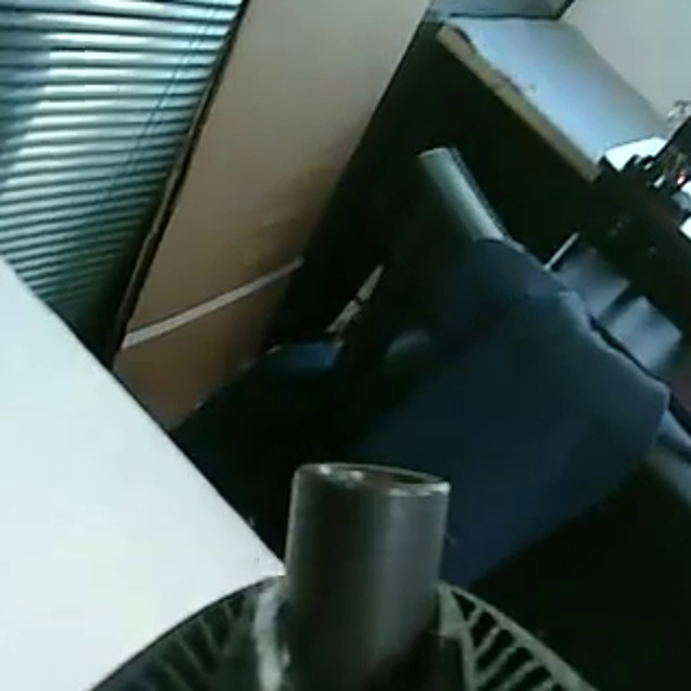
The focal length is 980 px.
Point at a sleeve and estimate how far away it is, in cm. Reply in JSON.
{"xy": [365, 519], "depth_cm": 12.0}
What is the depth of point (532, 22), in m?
1.877
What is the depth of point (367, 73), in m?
1.522
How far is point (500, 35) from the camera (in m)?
1.678
